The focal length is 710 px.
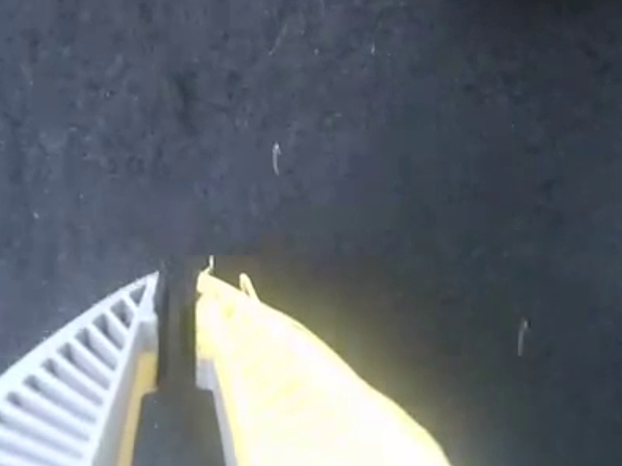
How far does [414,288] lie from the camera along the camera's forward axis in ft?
0.462

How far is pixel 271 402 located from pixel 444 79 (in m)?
0.079

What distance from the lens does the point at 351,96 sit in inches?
5.61

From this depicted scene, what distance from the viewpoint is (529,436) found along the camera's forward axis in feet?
0.463

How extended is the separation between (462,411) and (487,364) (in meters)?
0.010

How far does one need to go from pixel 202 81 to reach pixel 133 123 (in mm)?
16

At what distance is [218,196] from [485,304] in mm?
55

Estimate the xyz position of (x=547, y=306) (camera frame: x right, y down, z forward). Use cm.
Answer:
(4.5, 1.4, 14.3)

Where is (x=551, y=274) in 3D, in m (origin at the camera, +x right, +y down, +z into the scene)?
(0.046, 0.008, 0.144)

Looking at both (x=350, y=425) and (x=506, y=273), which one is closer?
(x=350, y=425)

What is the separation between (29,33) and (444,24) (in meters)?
0.083

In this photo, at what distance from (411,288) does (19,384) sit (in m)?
0.075

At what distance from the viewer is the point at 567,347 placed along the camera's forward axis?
0.143 meters

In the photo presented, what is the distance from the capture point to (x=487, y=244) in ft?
0.469

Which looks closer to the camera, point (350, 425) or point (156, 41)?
point (350, 425)

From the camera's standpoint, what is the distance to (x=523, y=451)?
14.1cm

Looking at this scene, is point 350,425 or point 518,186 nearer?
point 350,425

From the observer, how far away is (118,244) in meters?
0.136

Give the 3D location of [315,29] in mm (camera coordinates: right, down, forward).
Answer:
(1, -41, 143)

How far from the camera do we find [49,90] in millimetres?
137

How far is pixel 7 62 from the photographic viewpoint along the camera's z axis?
13.6 centimetres
